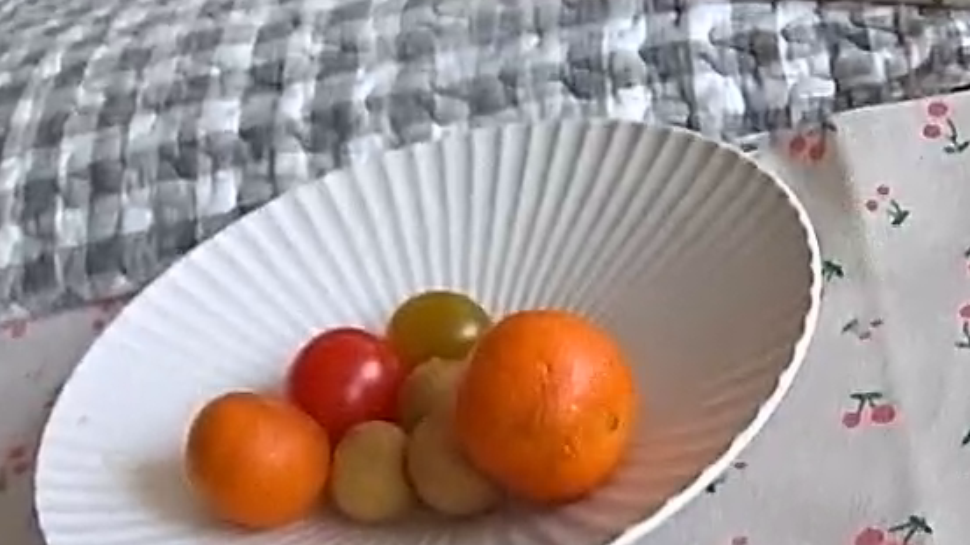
In this photo, which way should my eyes move to go from the red tomato at pixel [348, 375] to the mandarin at pixel [542, 414], left or right?
right
For a person standing opposite the camera and facing it, which side of the mandarin at pixel [542, 414] is the red tomato at pixel [348, 375] on from their point of view, right or left?
right
In a right-to-left scan of the image, is the white ribbed bowl at pixel [660, 233] met before or after the midpoint?
before
